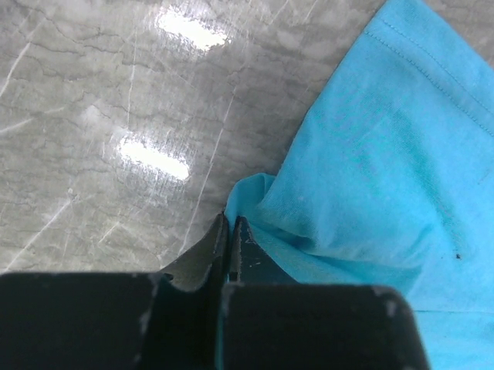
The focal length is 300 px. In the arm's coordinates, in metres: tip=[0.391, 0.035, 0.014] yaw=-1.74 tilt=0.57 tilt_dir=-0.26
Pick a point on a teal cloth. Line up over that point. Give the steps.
Teal cloth: pixel (380, 196)
Spot straight below the gripper: (233, 221)
Error right in the image ≈ 0.071 m
Error up in the image ≈ 0.014 m
Image right, in the arm's axes = (cos(yaw), sin(yaw)) = (cos(-1.74), sin(-1.74)) = (-0.168, -0.986)
Image up, in the arm's axes = (-sin(yaw), cos(yaw)) = (0.986, -0.168)
Move = error right × image right + error up × image up = 0.071 × (-0.168, -0.986) + 0.014 × (0.986, -0.168) = (0.002, -0.072) m
New position = tip + move = (0.391, 0.035) + (0.002, -0.072) = (0.393, -0.037) m
Length of the move = √(0.002² + (-0.072)²) = 0.072 m
Lined up already (within 0.02 m)? 0.072 ≥ 0.02, so no
